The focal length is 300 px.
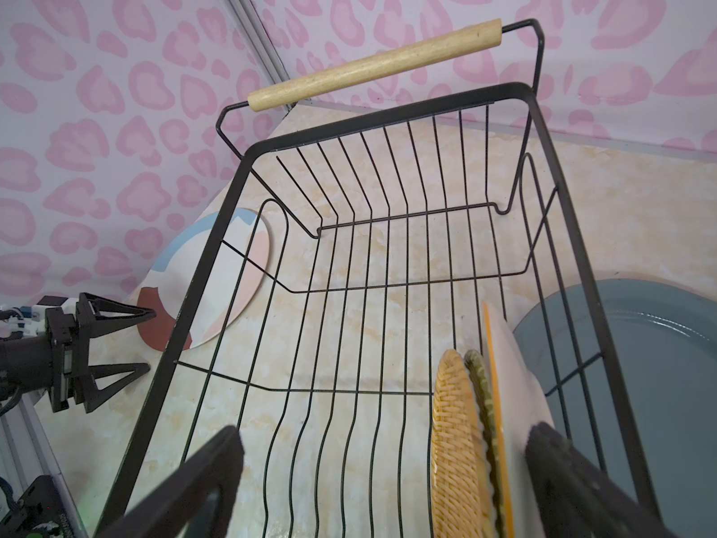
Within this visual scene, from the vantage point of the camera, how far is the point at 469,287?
350mm

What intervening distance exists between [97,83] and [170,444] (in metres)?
0.535

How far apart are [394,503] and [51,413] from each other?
553mm

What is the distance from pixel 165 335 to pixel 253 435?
23.3 cm

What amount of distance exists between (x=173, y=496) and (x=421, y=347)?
290 millimetres

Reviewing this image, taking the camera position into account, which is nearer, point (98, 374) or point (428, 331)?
point (428, 331)

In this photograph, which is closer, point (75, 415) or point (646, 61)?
point (646, 61)

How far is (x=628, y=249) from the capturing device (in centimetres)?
30.6

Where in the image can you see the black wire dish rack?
[423,100]

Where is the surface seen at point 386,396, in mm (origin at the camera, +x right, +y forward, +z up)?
(32, 326, -130)

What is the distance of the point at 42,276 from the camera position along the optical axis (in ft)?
1.810

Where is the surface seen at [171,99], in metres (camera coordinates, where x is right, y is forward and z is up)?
(-0.350, 0.601, 0.300)

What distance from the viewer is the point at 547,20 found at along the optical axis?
34.8 centimetres

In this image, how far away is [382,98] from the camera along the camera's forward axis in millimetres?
595

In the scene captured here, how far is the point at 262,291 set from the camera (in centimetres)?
46.4

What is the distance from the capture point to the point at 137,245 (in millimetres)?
642

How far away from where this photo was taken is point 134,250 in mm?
640

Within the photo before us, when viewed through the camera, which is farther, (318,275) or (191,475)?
(318,275)

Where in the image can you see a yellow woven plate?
[454, 443]
